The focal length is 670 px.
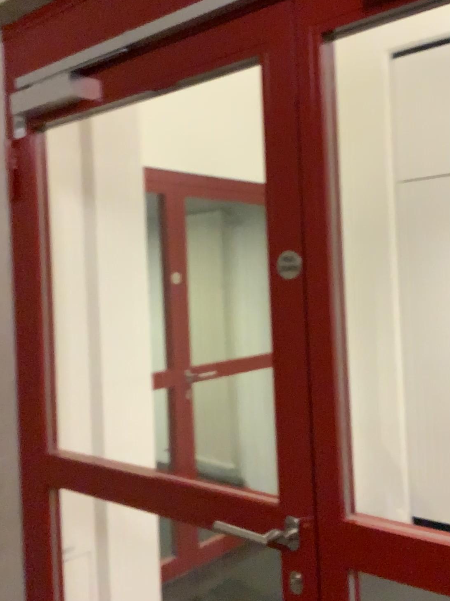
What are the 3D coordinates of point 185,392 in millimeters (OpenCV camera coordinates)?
(-181, 420, 3072)

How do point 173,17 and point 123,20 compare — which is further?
point 123,20

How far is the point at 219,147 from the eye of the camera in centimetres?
403

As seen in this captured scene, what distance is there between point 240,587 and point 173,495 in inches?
78.4

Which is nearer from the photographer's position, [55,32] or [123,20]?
[123,20]

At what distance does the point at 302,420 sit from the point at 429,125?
3.06 m

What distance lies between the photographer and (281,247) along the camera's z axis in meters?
1.37

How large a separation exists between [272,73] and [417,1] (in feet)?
1.05

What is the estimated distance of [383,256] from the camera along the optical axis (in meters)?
4.16

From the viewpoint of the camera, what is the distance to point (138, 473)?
1.71m

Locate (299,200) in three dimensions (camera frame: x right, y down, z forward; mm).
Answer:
(155, -206, 1363)

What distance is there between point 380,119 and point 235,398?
2130mm

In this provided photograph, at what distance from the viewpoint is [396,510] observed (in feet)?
14.0

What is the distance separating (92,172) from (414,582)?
1.80 meters

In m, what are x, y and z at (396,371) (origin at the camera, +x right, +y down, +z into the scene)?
(1.08, 0.44, 4.18)

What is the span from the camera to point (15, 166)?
2.01 metres

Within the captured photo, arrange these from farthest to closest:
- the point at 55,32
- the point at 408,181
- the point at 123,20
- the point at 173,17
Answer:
the point at 408,181 → the point at 55,32 → the point at 123,20 → the point at 173,17

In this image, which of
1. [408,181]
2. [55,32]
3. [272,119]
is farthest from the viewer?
[408,181]

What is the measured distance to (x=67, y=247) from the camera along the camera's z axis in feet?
7.98

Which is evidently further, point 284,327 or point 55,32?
point 55,32

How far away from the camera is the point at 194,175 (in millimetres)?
3434

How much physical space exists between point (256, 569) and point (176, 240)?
1.76 metres

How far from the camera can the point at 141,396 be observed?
2.74m
